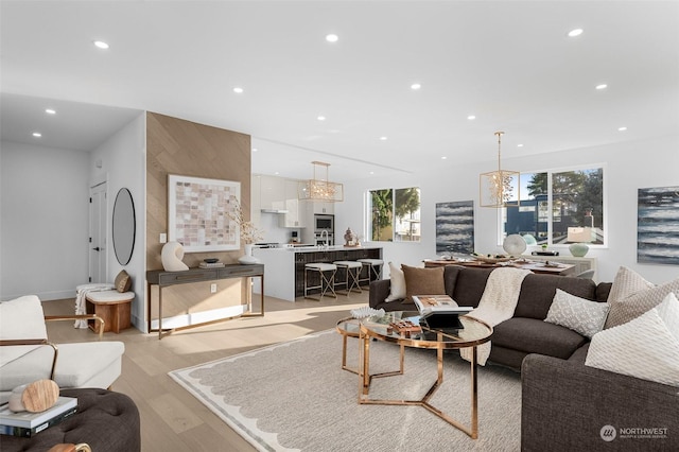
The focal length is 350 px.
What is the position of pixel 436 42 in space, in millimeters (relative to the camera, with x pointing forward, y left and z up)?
(2807, -768, 1448)

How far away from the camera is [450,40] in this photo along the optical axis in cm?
278

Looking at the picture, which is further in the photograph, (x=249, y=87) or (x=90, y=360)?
(x=249, y=87)

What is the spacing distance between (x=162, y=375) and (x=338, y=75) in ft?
10.4

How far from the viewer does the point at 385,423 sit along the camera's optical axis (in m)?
2.28

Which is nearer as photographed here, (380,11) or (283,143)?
(380,11)

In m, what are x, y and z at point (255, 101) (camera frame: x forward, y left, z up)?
(4.07, 0.97, 1.43)

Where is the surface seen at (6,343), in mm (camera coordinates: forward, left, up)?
(2014, 1889, -666)

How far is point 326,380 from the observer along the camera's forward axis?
2.93 m

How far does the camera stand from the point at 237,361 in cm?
338

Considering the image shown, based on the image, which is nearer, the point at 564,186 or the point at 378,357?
the point at 378,357

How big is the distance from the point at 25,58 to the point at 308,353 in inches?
144

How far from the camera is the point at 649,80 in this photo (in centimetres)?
351

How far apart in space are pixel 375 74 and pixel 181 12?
171cm

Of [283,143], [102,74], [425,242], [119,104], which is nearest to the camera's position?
[102,74]

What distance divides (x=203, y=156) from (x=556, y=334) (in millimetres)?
4581

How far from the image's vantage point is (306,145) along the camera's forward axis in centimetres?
620

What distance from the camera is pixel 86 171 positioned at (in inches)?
261

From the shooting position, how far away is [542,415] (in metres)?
1.68

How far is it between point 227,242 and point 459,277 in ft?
10.6

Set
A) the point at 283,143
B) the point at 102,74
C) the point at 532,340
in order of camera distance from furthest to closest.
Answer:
the point at 283,143, the point at 102,74, the point at 532,340

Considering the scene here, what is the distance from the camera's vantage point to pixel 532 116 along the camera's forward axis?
4.62m

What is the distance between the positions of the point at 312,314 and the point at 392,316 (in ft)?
8.22
